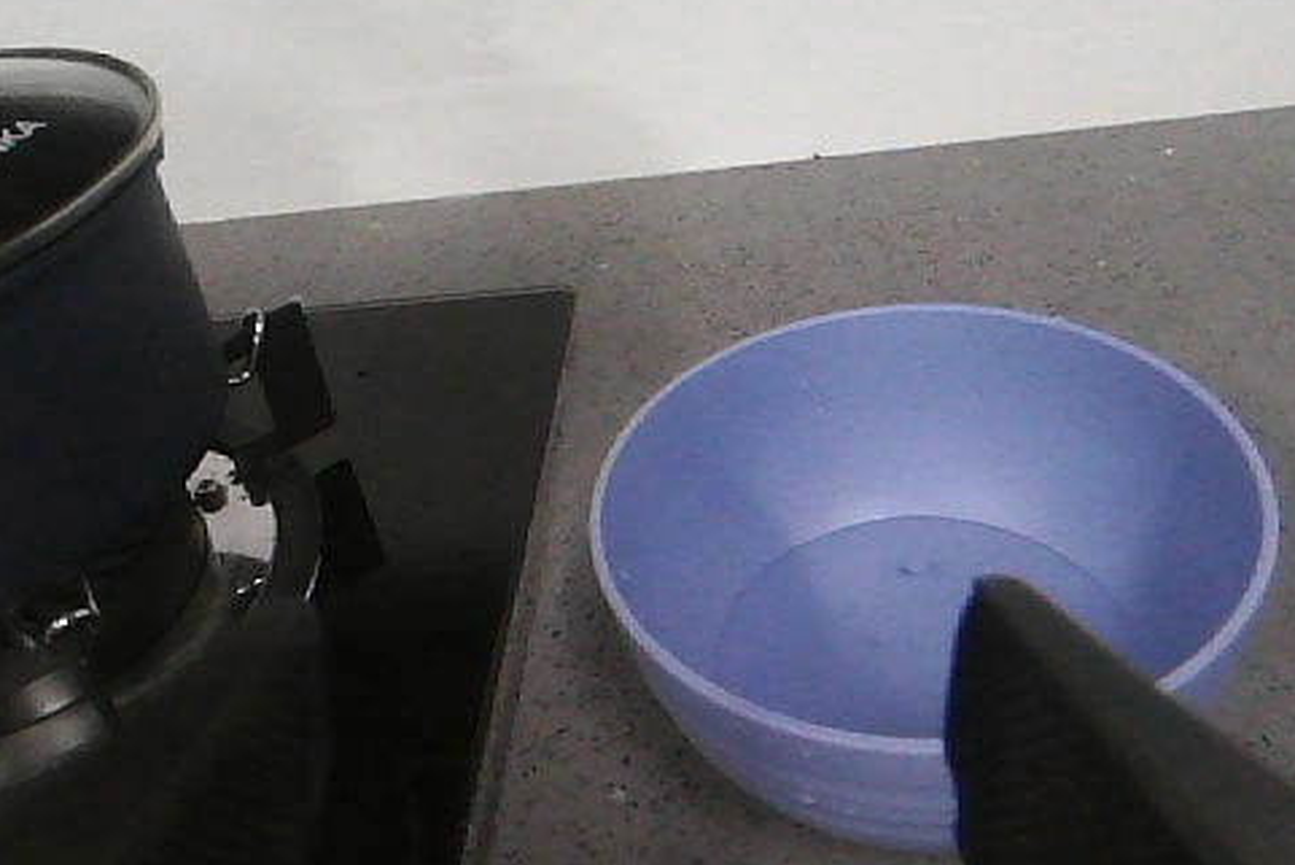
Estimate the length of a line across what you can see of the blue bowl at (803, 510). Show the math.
True size ≈ 14.5 cm
Opposite edges: (661, 697), (1206, 392)
Size in the image = sqrt((1206 - 661)^2 + (697 - 392)^2) = 625 px
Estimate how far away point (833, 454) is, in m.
0.377
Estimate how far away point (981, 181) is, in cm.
55.9
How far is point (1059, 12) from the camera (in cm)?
56.9
